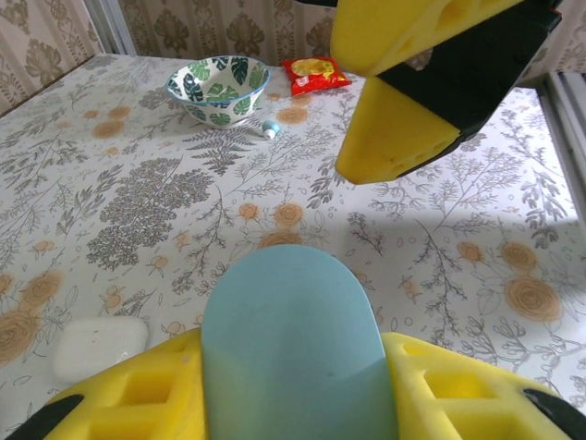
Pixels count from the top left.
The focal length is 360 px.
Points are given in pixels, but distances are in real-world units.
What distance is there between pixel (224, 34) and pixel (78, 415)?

26.1 inches

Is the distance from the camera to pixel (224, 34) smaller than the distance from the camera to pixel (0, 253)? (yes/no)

no

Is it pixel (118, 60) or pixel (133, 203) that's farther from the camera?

Probably pixel (118, 60).

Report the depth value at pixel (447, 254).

It's roughly 12.0 inches from the lens.

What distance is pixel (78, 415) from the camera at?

The camera is 2.3 inches from pixel (78, 415).

